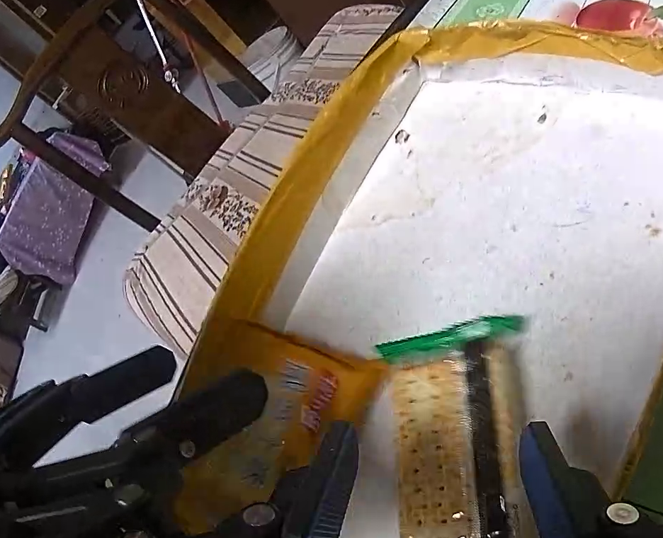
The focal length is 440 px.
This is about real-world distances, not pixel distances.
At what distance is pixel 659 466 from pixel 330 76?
764mm

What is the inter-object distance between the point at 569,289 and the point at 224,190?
645 mm

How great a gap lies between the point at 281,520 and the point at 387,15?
2.838 feet

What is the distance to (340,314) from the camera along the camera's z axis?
21.9 cm

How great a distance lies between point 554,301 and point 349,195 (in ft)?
0.435

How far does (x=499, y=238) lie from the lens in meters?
0.186

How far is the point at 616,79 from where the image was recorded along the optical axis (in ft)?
0.571

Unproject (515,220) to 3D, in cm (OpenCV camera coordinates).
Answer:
(8.2, -2.3, 18.5)

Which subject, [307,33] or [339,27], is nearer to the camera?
[339,27]

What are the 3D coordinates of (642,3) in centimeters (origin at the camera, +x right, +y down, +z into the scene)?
(19.7, -19.7, 20.4)

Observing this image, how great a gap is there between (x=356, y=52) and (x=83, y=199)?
9.797 ft

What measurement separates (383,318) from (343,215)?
7.3 cm

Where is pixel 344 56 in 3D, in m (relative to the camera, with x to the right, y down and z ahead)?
(0.005, -0.392, 0.739)

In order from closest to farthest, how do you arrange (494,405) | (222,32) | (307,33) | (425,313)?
(494,405)
(425,313)
(307,33)
(222,32)

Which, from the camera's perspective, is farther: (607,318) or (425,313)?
(425,313)

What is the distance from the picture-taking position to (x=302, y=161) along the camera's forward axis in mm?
229

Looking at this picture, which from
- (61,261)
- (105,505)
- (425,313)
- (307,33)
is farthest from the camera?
(61,261)

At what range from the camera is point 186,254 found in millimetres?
673

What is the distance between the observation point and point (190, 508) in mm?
176

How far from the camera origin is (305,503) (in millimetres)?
78

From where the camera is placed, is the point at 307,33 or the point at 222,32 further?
the point at 222,32

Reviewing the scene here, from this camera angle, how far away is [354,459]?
0.347 ft

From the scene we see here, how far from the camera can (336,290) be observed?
0.227 meters
